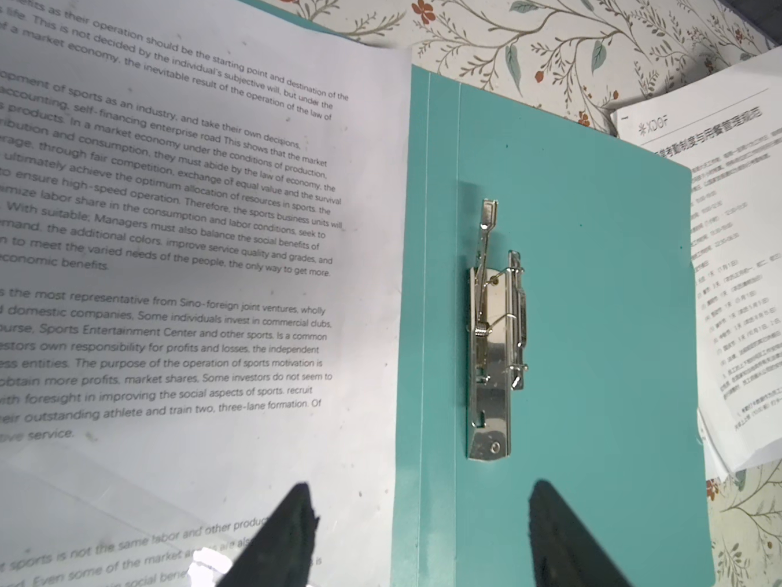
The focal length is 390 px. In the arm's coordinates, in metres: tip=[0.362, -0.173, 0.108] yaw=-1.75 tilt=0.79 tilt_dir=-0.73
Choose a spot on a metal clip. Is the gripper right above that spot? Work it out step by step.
Metal clip: pixel (498, 302)
Where the gripper would land: (319, 440)
Gap right in the image ≈ 0.092 m
Gap up in the image ≈ 0.062 m
Image right, in the arm's axes = (cos(yaw), sin(yaw)) = (cos(-1.75), sin(-1.75)) = (-0.178, -0.984)
Image up, in the arm's axes = (-sin(yaw), cos(yaw)) = (0.984, -0.178)
Move = gap right · image right + gap up · image up = 0.092 · (-0.178, -0.984) + 0.062 · (0.984, -0.178) = (0.045, -0.102) m
New position = tip + move = (0.362, -0.173) + (0.045, -0.102) = (0.407, -0.275) m
Distance to move = √(0.045² + (-0.102)²) = 0.111 m
Lined up (within 0.02 m)? 0.111 ≥ 0.02, so no
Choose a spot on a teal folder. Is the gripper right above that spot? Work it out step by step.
Teal folder: pixel (594, 201)
Where the gripper would land: (319, 440)
Gap right in the image ≈ 0.192 m
Gap up in the image ≈ 0.139 m
Image right, in the arm's axes = (cos(yaw), sin(yaw)) = (cos(-1.75), sin(-1.75)) = (-0.178, -0.984)
Image up, in the arm's axes = (-sin(yaw), cos(yaw)) = (0.984, -0.178)
Move = gap right · image right + gap up · image up = 0.192 · (-0.178, -0.984) + 0.139 · (0.984, -0.178) = (0.103, -0.214) m
New position = tip + move = (0.362, -0.173) + (0.103, -0.214) = (0.465, -0.387) m
Distance to move = √(0.103² + (-0.214)²) = 0.237 m
Lined up (within 0.02 m)? 0.237 ≥ 0.02, so no
